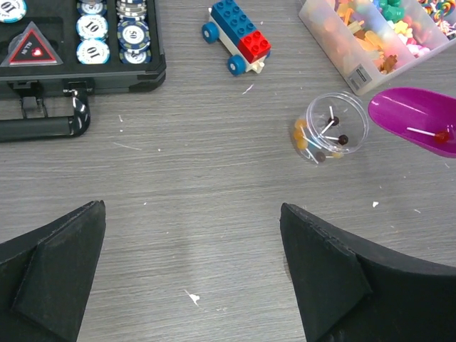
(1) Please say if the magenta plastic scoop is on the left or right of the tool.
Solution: Right
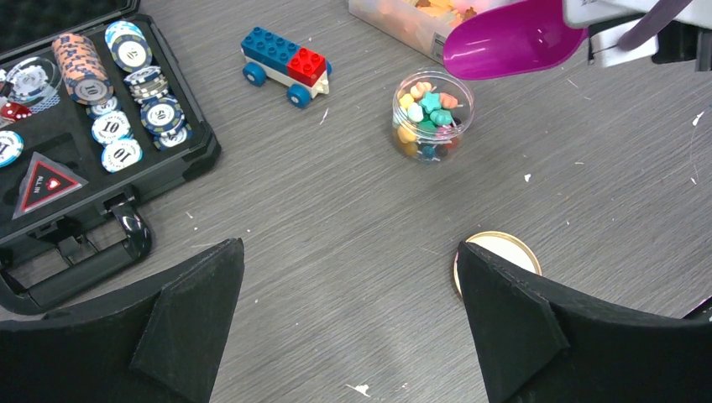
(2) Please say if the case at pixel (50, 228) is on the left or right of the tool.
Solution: Left
